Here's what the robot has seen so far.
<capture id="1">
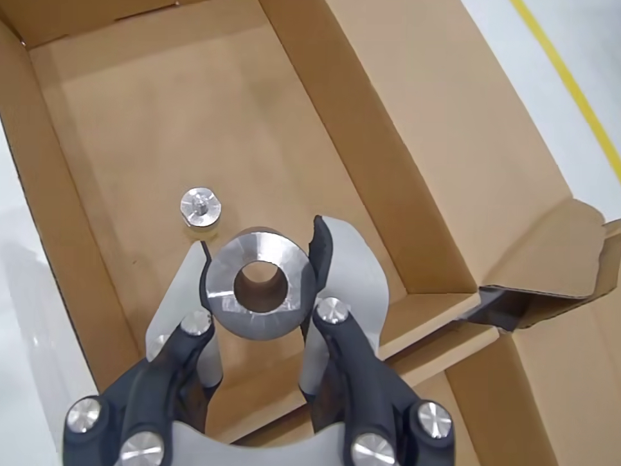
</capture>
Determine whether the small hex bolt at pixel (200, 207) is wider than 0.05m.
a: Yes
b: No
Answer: b
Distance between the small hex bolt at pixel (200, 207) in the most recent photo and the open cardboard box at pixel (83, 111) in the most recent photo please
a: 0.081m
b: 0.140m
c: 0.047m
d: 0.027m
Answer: b
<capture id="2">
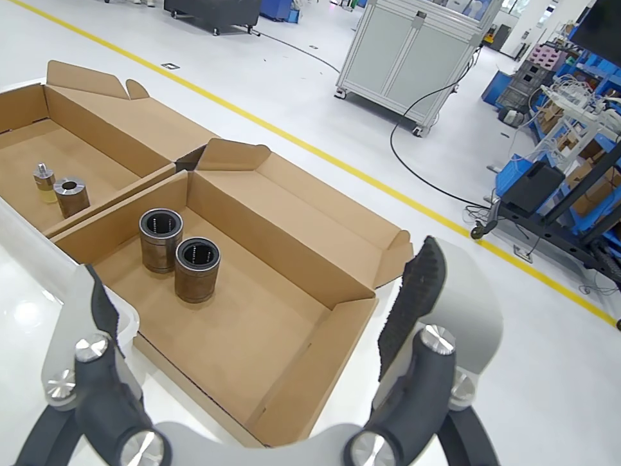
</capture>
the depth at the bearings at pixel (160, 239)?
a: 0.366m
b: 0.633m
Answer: a
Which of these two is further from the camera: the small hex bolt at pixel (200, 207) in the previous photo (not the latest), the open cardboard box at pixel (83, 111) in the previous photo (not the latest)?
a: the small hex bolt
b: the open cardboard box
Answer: b
